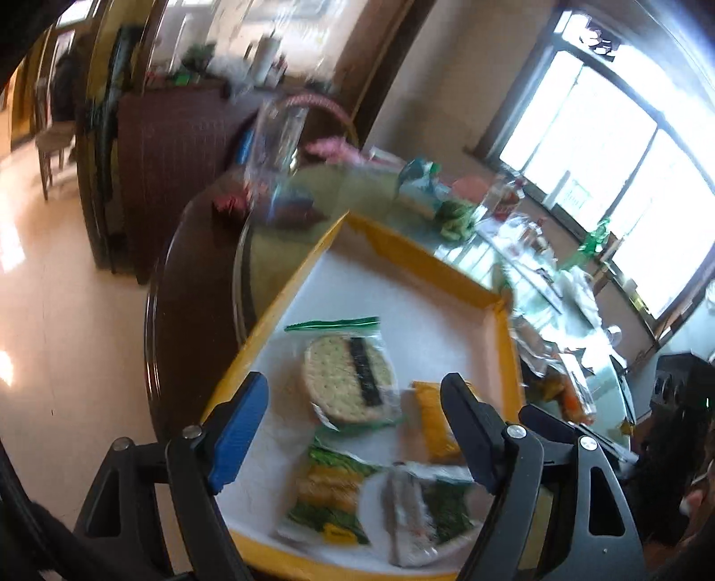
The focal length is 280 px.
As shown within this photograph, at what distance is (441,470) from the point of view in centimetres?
15.9

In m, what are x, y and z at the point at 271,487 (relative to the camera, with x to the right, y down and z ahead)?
(-0.049, 0.111, 0.133)

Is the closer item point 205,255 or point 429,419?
point 429,419

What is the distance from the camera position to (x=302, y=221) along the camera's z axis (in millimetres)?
349

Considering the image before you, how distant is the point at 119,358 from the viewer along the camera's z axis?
0.75 m

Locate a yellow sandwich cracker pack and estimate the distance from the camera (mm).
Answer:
(436, 425), 186 mm

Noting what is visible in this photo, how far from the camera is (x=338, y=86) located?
1.30m

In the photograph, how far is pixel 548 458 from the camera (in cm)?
6.1

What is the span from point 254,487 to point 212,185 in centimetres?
43.8

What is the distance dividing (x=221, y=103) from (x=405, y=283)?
3.698ft

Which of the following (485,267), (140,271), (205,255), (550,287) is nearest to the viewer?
(205,255)

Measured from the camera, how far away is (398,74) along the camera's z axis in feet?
4.50

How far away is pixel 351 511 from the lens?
0.12 meters

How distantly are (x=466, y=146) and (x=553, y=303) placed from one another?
139.0cm

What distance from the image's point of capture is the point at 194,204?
0.34 meters

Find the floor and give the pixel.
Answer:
(54, 313)

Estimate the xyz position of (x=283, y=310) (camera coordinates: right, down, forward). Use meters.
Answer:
(-0.054, 0.006, 0.208)

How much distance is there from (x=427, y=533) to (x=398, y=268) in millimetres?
279

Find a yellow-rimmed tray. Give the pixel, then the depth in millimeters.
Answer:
(429, 259), 319 millimeters

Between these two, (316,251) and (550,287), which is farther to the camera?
(550,287)
